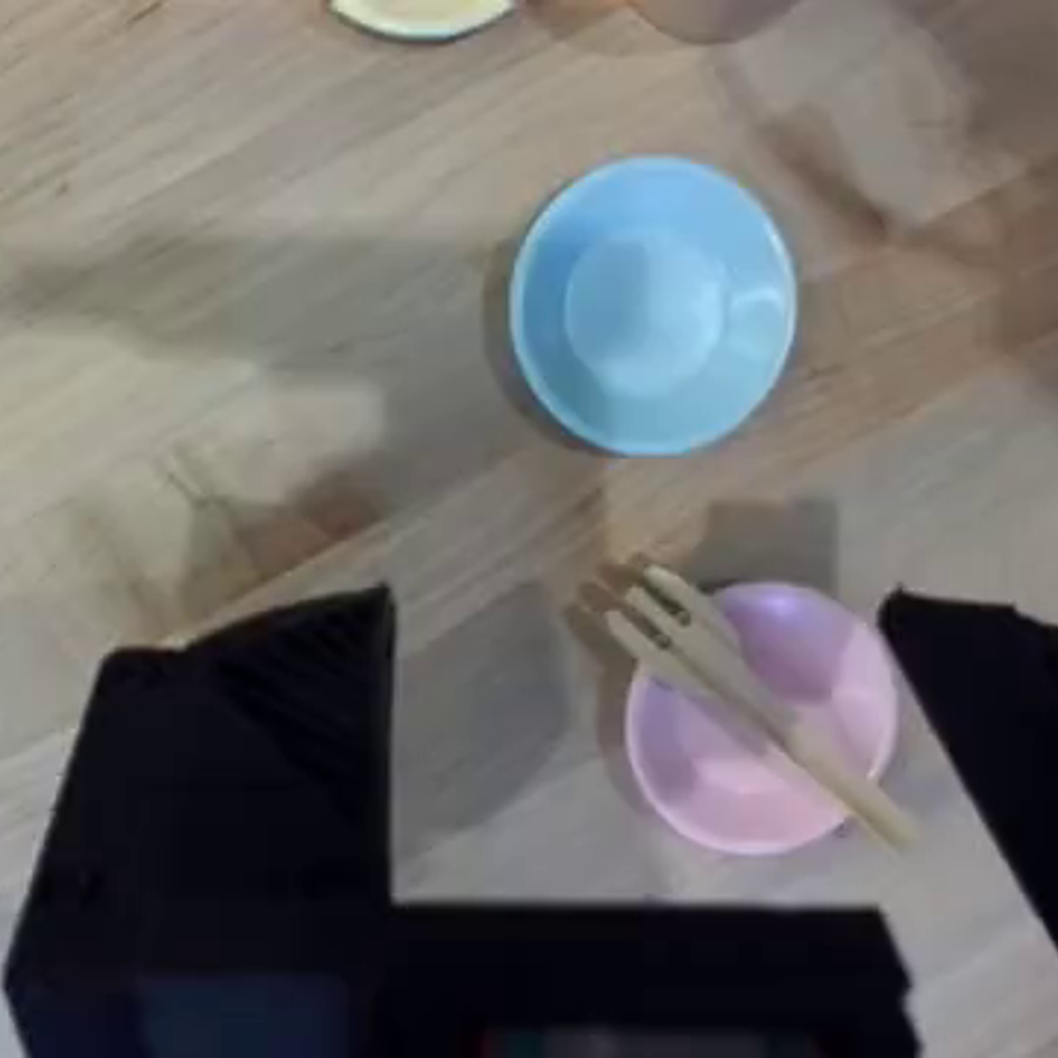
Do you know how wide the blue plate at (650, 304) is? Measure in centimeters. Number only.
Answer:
8
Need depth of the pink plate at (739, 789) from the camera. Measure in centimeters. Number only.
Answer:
31
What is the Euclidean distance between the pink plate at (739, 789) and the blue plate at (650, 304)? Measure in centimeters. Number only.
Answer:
14
